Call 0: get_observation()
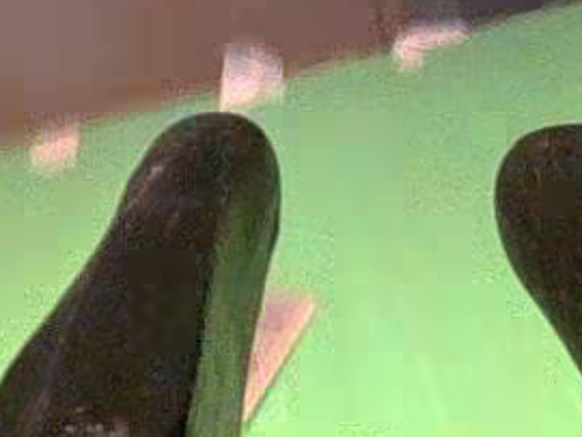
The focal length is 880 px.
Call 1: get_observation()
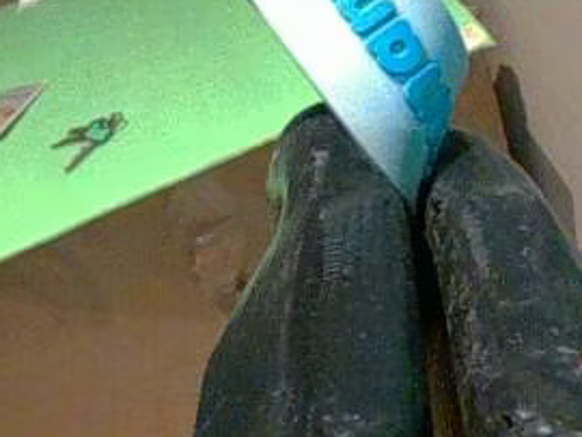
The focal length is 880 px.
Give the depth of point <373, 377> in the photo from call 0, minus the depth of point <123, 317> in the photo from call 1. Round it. -26 centimeters
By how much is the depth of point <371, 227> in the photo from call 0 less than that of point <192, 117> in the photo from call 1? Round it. 18 centimeters
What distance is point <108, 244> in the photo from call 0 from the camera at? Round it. about 8 centimeters
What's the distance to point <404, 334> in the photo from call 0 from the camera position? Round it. about 38 centimeters
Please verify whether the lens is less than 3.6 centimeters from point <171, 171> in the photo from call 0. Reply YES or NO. NO
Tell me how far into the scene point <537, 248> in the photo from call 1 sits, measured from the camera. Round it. about 7 centimeters
